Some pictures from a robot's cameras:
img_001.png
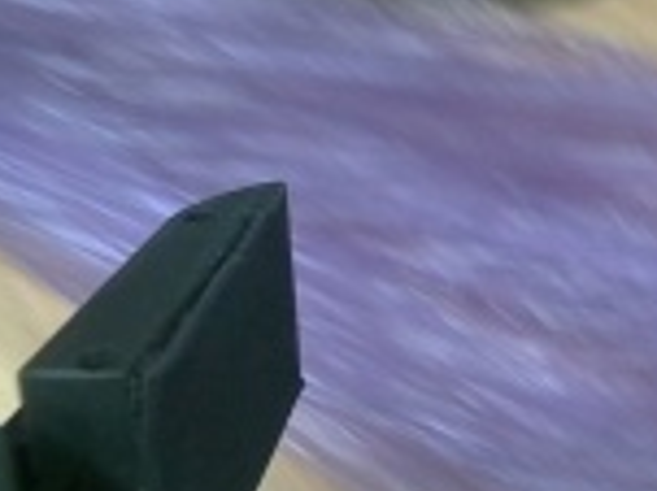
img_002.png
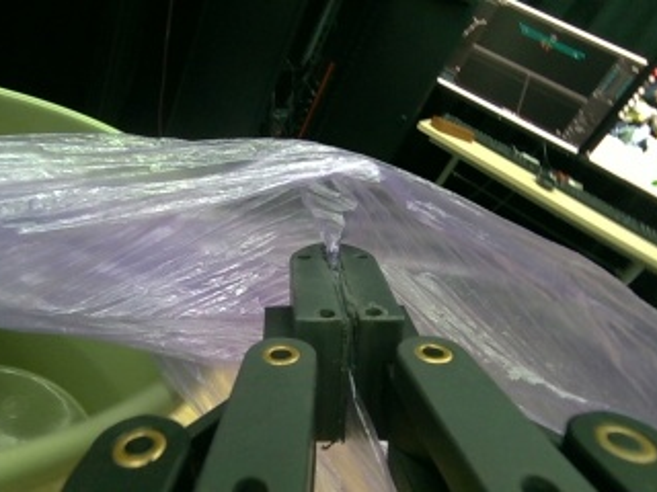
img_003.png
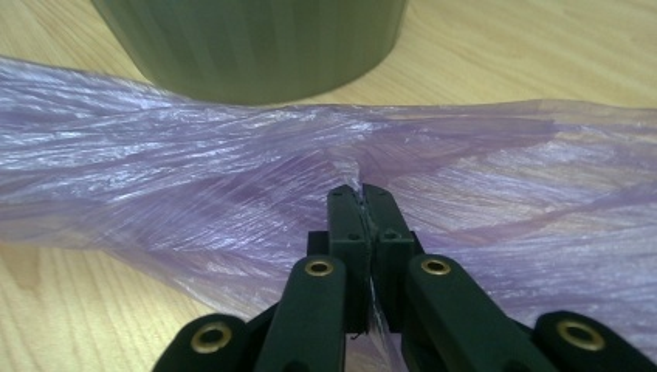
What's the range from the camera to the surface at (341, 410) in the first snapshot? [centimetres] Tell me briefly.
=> About 12.9 cm from the camera.
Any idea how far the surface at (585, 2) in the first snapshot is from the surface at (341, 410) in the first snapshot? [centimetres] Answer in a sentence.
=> It comes to 9.9 cm.
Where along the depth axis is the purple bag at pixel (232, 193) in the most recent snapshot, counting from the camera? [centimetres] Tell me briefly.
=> 10.7 cm or so.
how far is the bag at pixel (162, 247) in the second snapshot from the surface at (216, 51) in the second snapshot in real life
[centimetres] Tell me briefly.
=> About 156.6 cm, straight-line.
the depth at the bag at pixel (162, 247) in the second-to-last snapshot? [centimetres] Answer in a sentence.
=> The camera is 11.0 cm from the bag at pixel (162, 247) in the second-to-last snapshot.
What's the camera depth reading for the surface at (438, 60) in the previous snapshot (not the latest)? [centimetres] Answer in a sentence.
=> The depth is 154.2 cm.
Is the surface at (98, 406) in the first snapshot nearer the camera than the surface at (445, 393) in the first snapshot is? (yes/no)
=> yes
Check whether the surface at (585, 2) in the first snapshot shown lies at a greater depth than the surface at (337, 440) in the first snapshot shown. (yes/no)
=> yes
